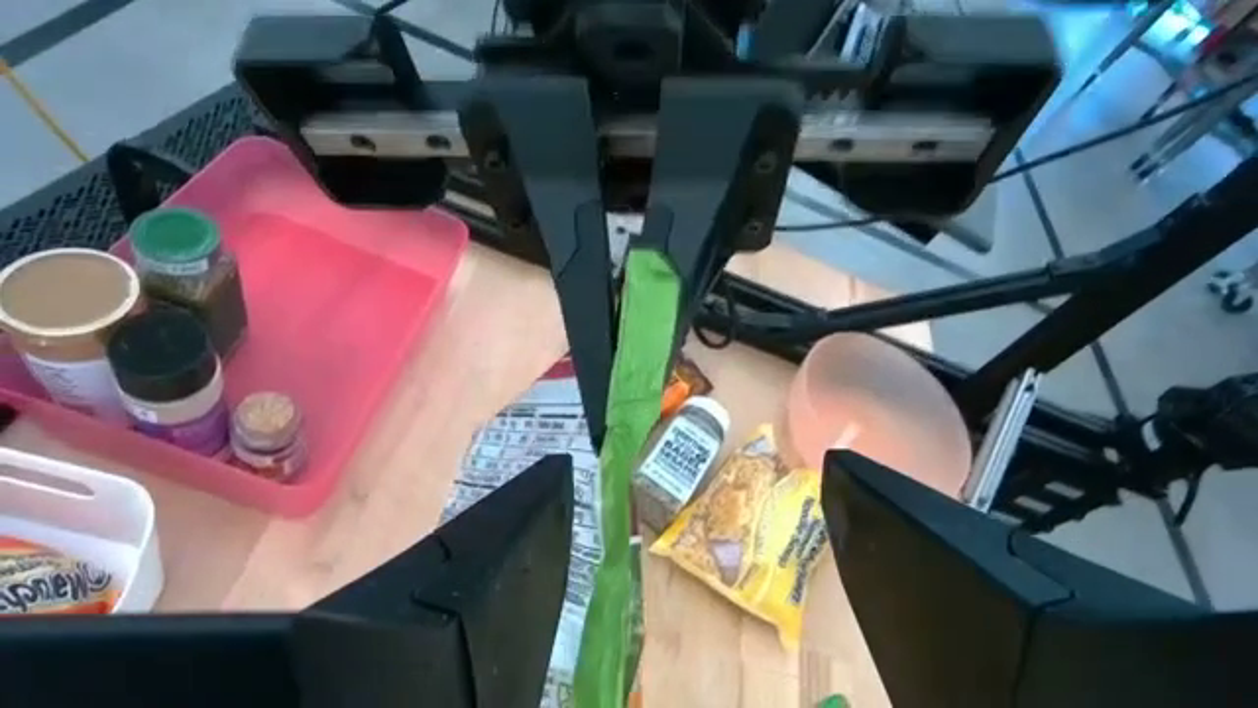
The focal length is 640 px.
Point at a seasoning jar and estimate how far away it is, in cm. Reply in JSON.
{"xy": [185, 264], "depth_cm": 36.1}
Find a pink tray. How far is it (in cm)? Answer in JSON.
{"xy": [346, 268], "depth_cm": 52.4}
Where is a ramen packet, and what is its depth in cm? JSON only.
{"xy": [743, 537], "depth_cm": 45.8}
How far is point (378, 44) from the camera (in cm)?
14.4
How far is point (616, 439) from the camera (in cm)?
12.2
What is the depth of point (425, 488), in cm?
44.3
